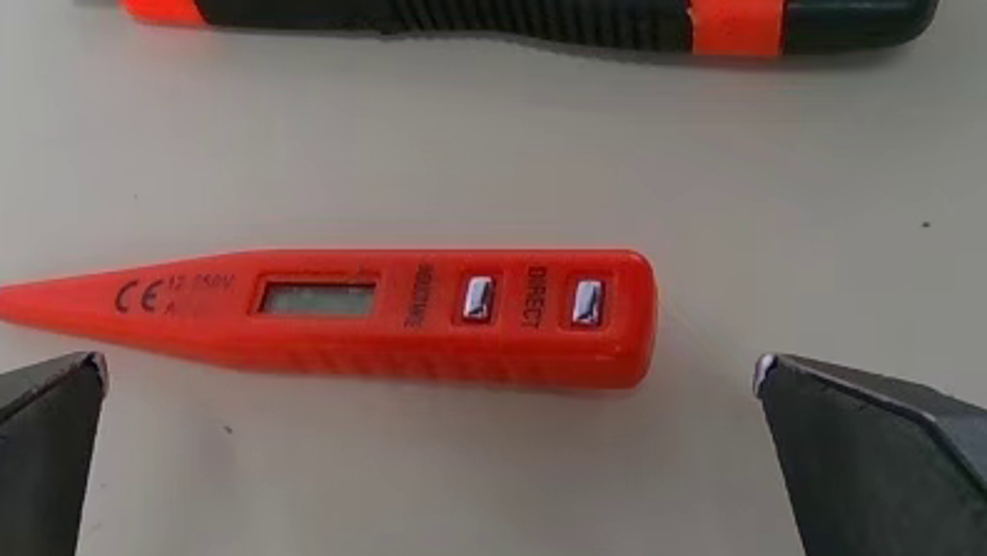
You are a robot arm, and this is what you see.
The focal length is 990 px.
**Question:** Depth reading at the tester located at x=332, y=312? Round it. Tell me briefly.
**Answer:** The depth of the tester located at x=332, y=312 is 13 centimetres.

